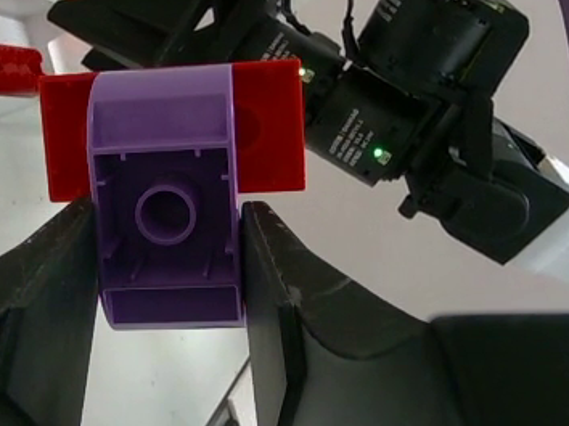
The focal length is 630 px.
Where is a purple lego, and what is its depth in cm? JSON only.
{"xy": [161, 124], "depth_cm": 14.0}
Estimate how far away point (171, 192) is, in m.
0.148
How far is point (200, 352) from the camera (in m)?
0.623
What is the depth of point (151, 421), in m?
0.489
